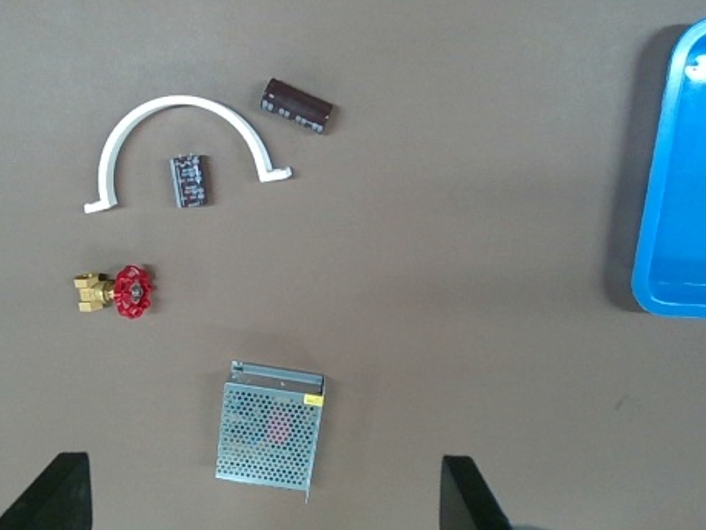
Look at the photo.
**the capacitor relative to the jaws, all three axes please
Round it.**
1 cm to the right, then 17 cm up, then 39 cm forward

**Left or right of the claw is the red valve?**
left

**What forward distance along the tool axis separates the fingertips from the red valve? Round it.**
around 41 cm

